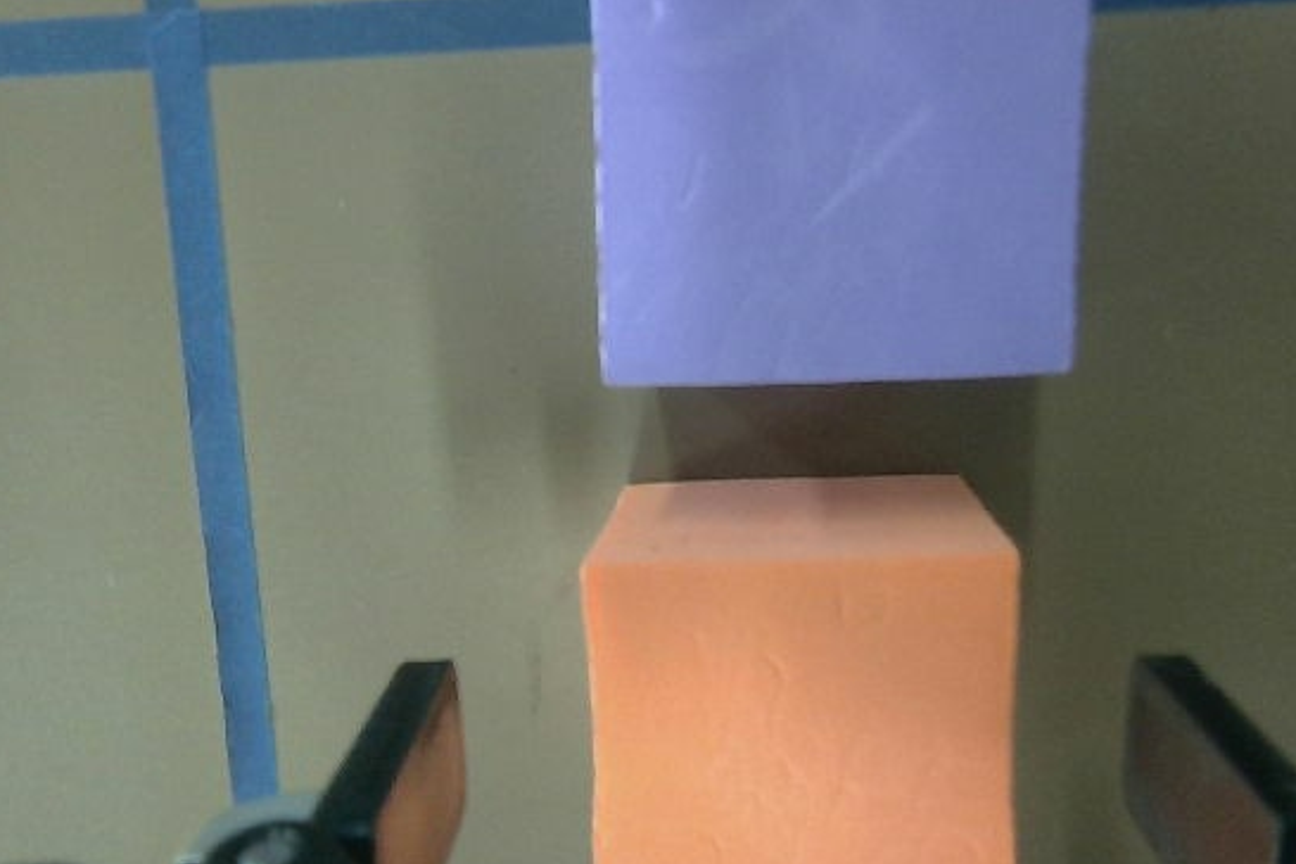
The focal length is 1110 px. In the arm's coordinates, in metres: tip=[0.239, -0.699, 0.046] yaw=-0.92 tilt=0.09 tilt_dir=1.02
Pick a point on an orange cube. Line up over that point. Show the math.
Orange cube: at (801, 639)
Going straight down, the gripper lands at: (793, 681)
Gap right in the picture: about 0.001 m
Gap up in the picture: about 0.008 m
Picture right, in the arm's axes = (cos(yaw), sin(yaw)) = (cos(-0.92), sin(-0.92)) = (0.606, -0.796)
Picture up, in the arm's axes = (-sin(yaw), cos(yaw)) = (0.796, 0.606)
Move = gap right * picture right + gap up * picture up = 0.001 * (0.606, -0.796) + 0.008 * (0.796, 0.606) = (0.007, 0.004) m
New position = tip + move = (0.239, -0.699) + (0.007, 0.004) = (0.246, -0.695) m
Distance to move = sqrt(0.007^2 + 0.004^2) = 0.008 m
Lined up already (within 0.02 m)? 0.008 < 0.02, so yes
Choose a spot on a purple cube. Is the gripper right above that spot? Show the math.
Purple cube: at (839, 84)
Going straight down, the gripper lands at: (793, 681)
Gap right in the picture: about 0.007 m
Gap up in the picture: about 0.082 m
Picture right, in the arm's axes = (cos(yaw), sin(yaw)) = (cos(-0.92), sin(-0.92)) = (0.606, -0.796)
Picture up, in the arm's axes = (-sin(yaw), cos(yaw)) = (0.796, 0.606)
Move = gap right * picture right + gap up * picture up = 0.007 * (0.606, -0.796) + 0.082 * (0.796, 0.606) = (0.070, 0.044) m
New position = tip + move = (0.239, -0.699) + (0.070, 0.044) = (0.309, -0.655) m
Distance to move = sqrt(0.070^2 + 0.044^2) = 0.083 m
Lined up (within 0.02 m)? 0.083 >= 0.02, so no
